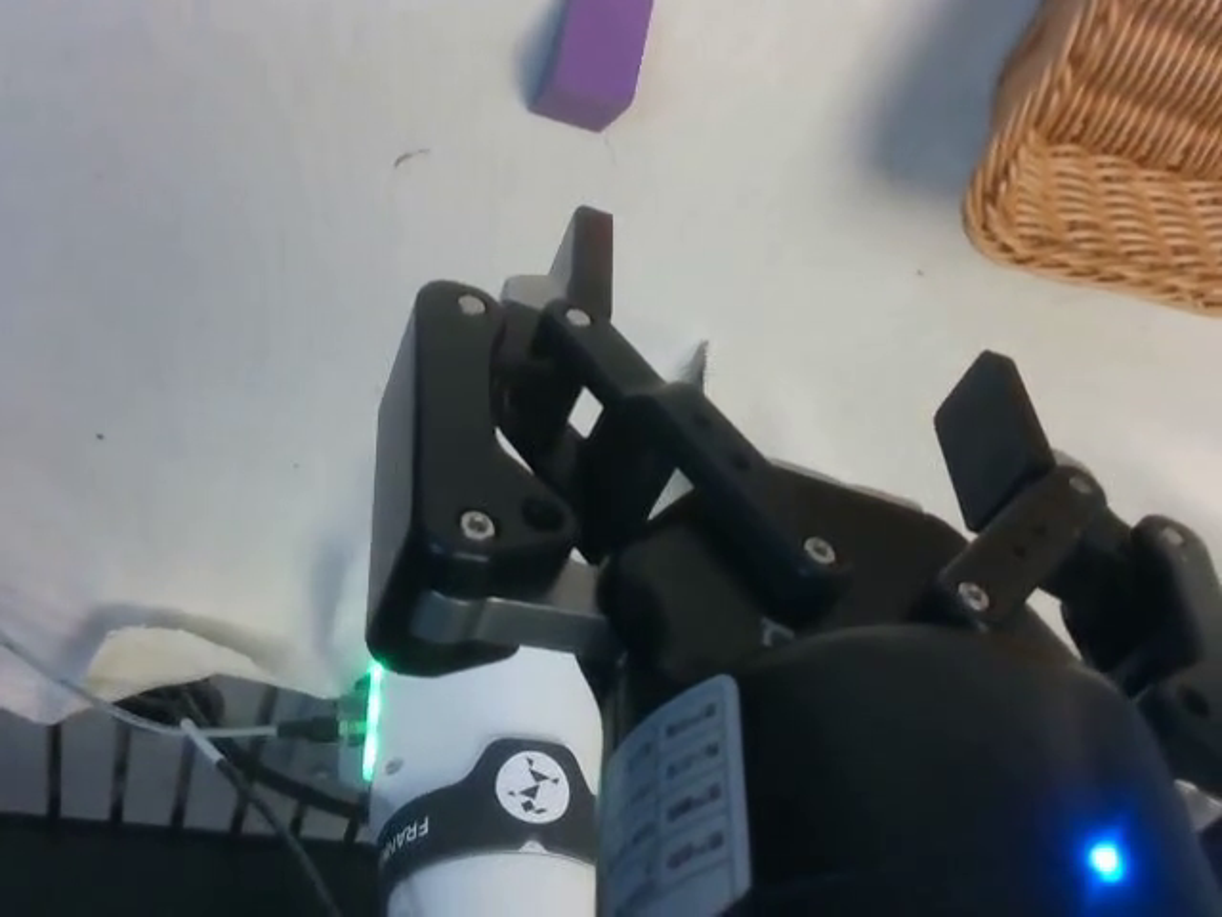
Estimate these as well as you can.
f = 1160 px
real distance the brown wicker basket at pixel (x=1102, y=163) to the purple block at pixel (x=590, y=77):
21 centimeters
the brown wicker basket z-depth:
46 centimeters
